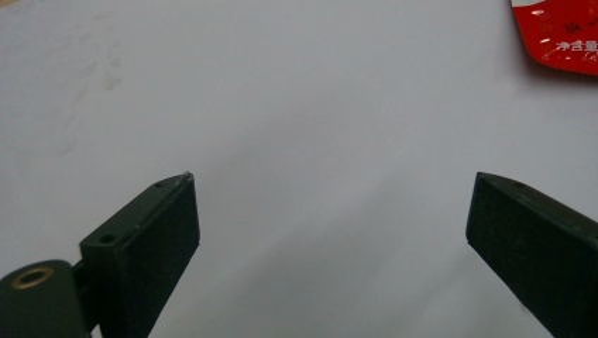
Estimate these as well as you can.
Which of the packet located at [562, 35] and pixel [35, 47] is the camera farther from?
Pixel [35, 47]

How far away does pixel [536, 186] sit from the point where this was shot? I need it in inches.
Approximately 5.4 in

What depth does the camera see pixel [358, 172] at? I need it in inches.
Approximately 6.0 in

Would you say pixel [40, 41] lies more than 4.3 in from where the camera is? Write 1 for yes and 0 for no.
1

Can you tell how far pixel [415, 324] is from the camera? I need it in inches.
Approximately 4.6 in

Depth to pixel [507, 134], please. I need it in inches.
Approximately 6.1 in

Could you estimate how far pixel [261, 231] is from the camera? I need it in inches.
Approximately 5.6 in

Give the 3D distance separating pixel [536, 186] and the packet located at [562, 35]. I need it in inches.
Approximately 3.7 in

